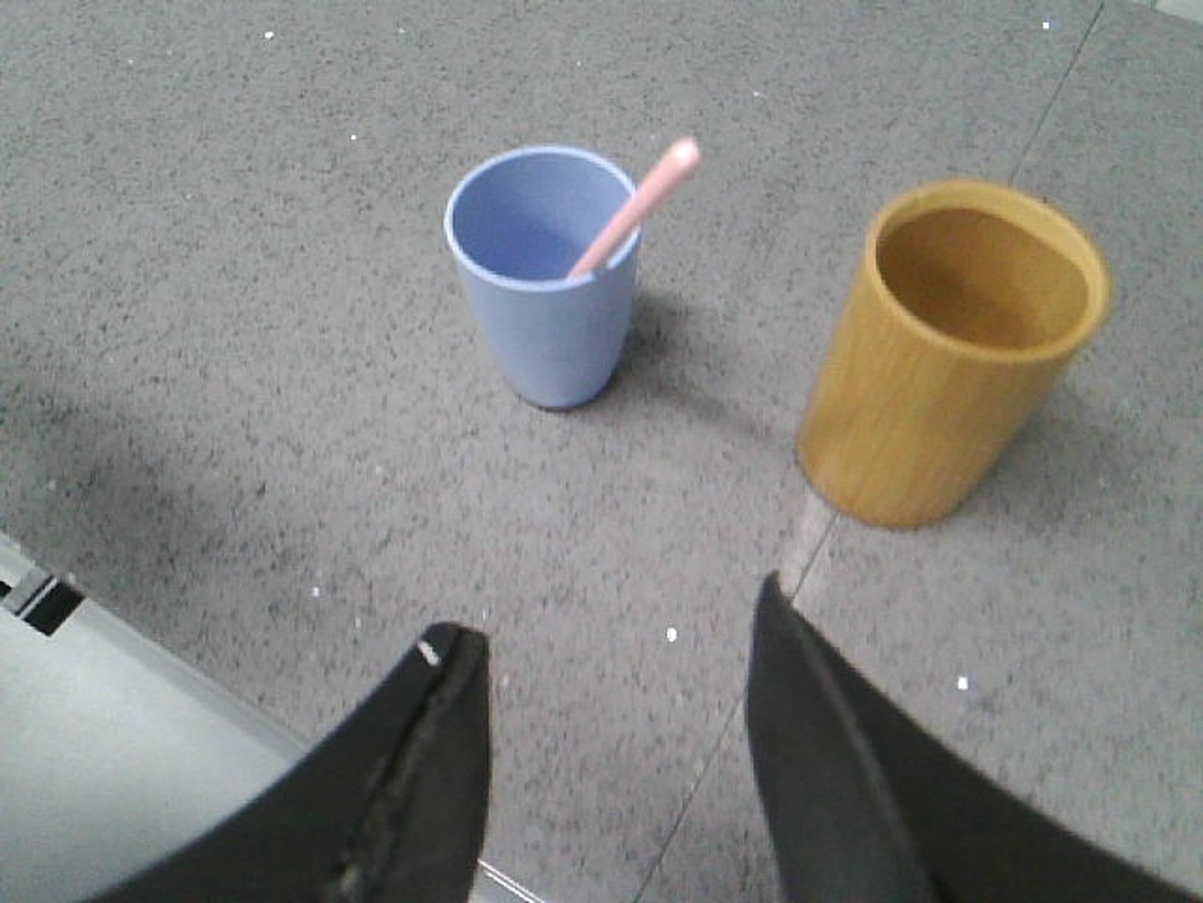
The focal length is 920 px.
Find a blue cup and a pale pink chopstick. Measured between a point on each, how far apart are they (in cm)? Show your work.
Blue cup: pixel (529, 211), depth ≈ 40.7 cm
Pale pink chopstick: pixel (683, 158), depth ≈ 27.5 cm
Gap across the image ≈ 5.7 cm
Depth gap = 40.7 − 27.5 = 13.2 cm
Distance = √(gap across the image² + depth gap²) = √(5.7² + 13.2²) = 14.4 cm
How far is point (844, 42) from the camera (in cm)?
58.6
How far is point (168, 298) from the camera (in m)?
0.487
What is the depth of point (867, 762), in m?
0.078
